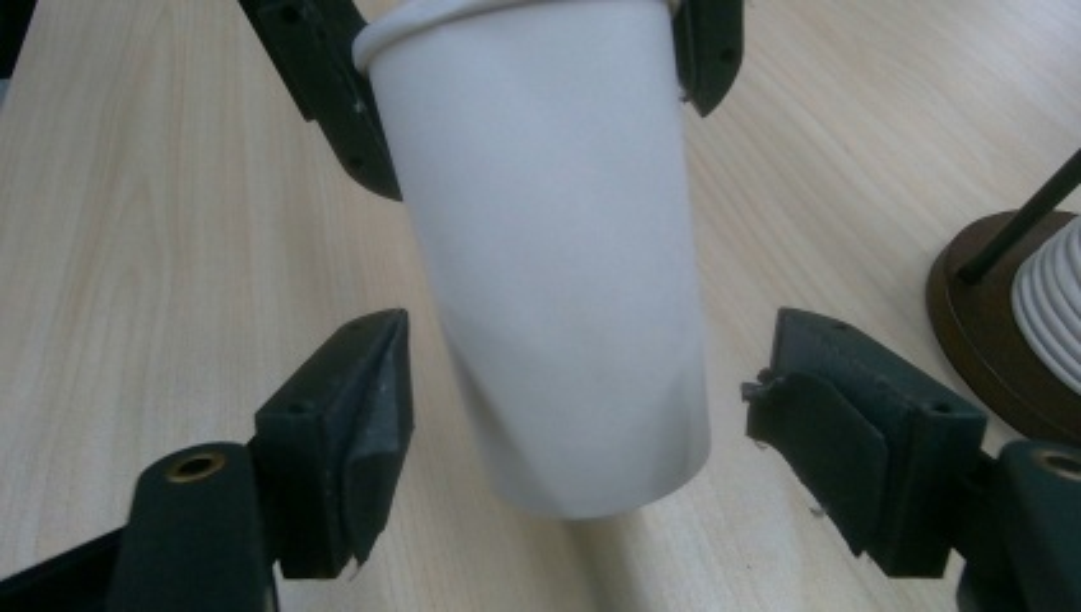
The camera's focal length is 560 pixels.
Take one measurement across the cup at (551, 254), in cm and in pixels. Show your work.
True span ≈ 4.7 cm
Edges: (428, 266), (692, 241)
Apparent span = sqrt((692 - 428)^2 + (266 - 241)^2) = 265 px
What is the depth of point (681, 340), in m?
0.102
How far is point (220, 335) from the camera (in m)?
0.190
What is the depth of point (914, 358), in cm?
18.9
